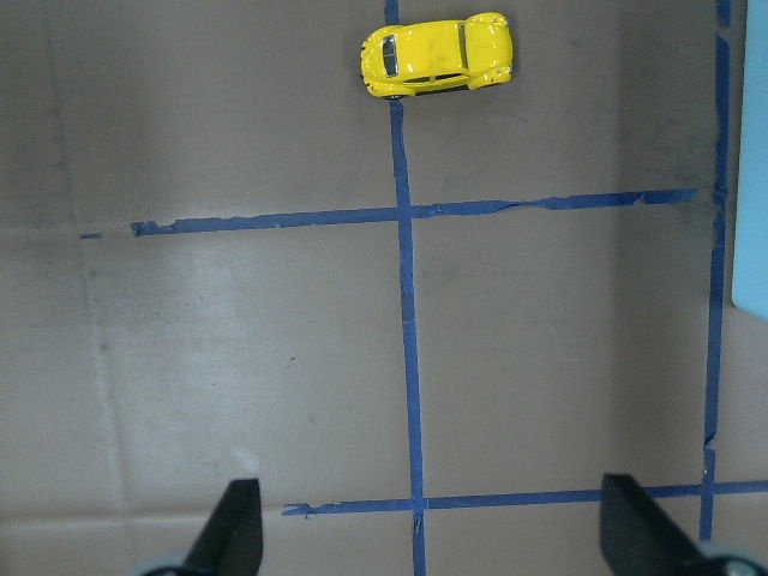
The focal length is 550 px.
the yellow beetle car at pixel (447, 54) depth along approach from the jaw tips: 22.7 cm
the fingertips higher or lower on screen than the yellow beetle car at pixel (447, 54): lower
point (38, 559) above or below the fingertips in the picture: below
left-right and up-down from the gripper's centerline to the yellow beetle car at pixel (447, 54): 2.7 cm right / 19.4 cm up
